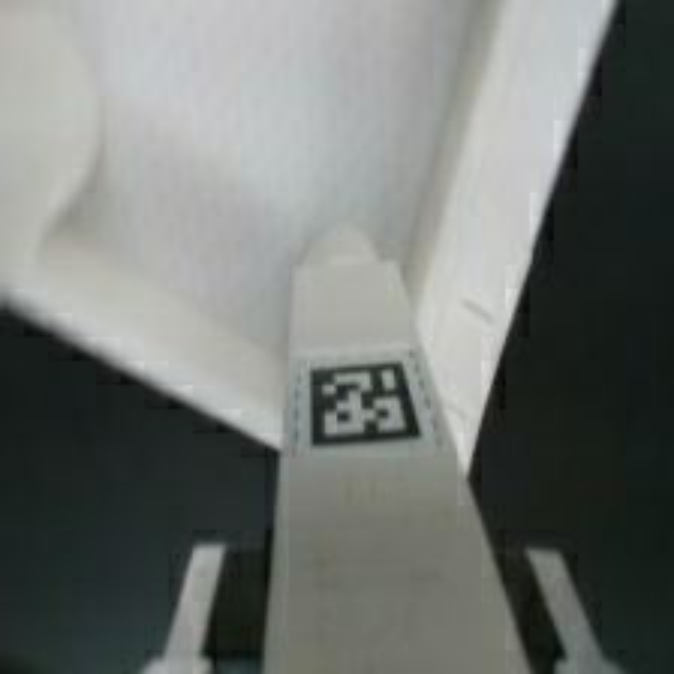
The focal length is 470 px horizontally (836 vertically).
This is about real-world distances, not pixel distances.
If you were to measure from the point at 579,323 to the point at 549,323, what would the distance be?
1.2 cm

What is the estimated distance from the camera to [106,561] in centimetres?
18.8

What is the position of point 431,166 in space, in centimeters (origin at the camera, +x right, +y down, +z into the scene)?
(3.1, -3.1, 16.1)

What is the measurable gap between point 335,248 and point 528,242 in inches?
2.35

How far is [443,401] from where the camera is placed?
0.499ft

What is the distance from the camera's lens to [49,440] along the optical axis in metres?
0.177

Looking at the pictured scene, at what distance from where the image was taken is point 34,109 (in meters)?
0.115

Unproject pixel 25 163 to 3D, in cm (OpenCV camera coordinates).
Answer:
(-7.5, -2.2, 11.2)

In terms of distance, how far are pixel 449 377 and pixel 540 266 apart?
0.049m

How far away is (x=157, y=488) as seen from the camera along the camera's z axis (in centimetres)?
18.3

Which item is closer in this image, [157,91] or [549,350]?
[157,91]

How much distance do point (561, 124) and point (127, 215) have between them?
137 mm

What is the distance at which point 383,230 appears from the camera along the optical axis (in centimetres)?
16.6

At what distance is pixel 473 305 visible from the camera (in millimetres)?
146

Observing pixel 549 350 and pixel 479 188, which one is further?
pixel 549 350

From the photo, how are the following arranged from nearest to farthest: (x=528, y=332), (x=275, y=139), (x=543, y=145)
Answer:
(x=543, y=145) < (x=275, y=139) < (x=528, y=332)

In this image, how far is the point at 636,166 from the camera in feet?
0.553

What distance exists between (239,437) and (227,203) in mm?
51

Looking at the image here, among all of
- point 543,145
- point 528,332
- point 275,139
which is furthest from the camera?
point 528,332

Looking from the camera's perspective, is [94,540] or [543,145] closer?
[543,145]

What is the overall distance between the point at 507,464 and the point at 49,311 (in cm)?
16.2

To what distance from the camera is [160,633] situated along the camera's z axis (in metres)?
0.196

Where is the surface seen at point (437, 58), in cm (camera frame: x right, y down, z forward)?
(3.1, -5.0, 15.5)
